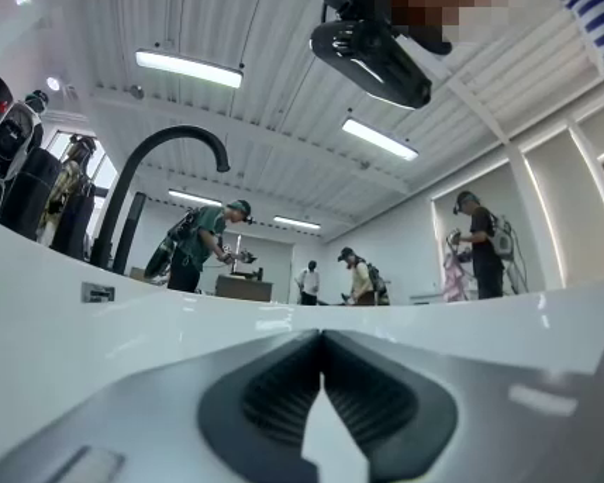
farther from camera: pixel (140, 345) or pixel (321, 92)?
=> Out of pixel (140, 345) and pixel (321, 92), the one further from the camera is pixel (321, 92).
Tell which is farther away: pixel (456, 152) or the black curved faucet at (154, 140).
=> Looking at pixel (456, 152) and the black curved faucet at (154, 140), the one further back is pixel (456, 152).
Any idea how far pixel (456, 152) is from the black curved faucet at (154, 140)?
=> A string stretched from pixel (456, 152) to the black curved faucet at (154, 140) would measure 4.00 meters.
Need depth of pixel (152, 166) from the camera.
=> The z-distance from the camera to pixel (152, 166) is 3.83 meters.
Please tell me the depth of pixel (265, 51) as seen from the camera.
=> The estimated depth of pixel (265, 51) from the camera is 1.74 meters.
